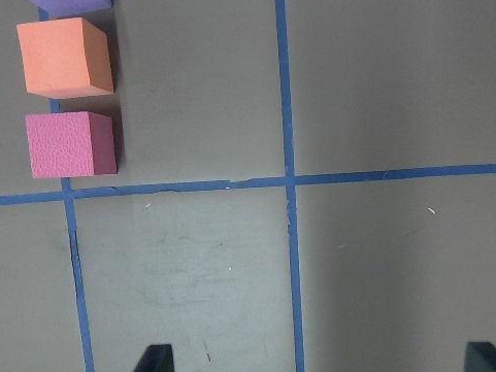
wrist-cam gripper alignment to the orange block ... 21.8 centimeters to the left / 14.4 centimeters up
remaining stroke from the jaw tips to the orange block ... 30.7 centimeters
